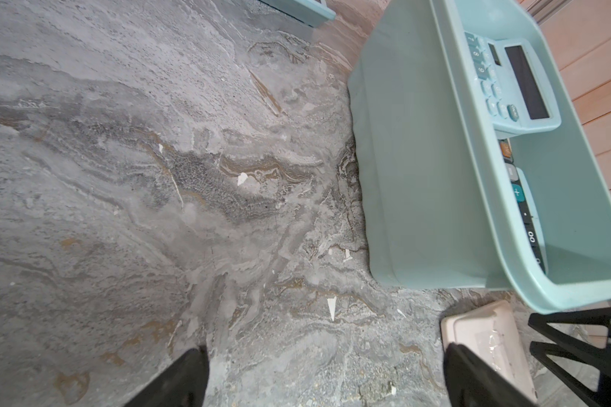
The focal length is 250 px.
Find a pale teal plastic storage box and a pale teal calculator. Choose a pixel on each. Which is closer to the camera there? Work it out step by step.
Pale teal plastic storage box: at (445, 224), depth ~ 16.3 cm
Pale teal calculator: at (521, 105), depth ~ 25.7 cm
Compare the depths: 16.3 < 25.7
Closer: pale teal plastic storage box
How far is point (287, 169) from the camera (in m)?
0.24
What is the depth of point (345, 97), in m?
0.31
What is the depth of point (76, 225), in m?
0.15
